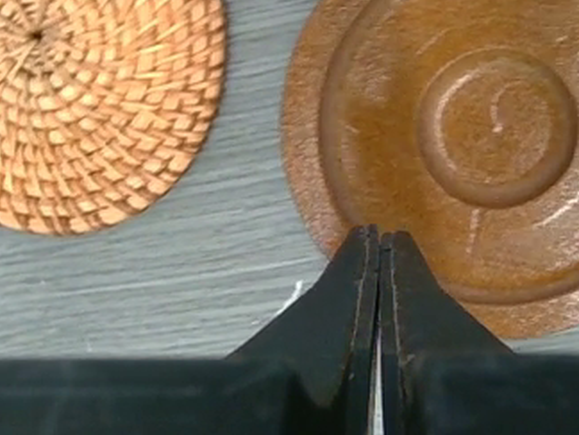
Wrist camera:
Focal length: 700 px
Q: Quick one: depth of the point at [311, 18], in inches? Just the number.
A: 6.8
Q: how far away is the point at [47, 222] from the camera in this shot
I need it in inches. Just the number.
A: 8.3
Q: Tell me which of the point at [401, 280] and the point at [222, 197] is more distant from the lens.
A: point at [222, 197]
Q: How much distance separates the camera from the point at [40, 52], in inches? Just the number.
A: 7.8
Q: how far away is the point at [286, 240] from the camera in this shot
I need it in inches. Just the number.
A: 7.9
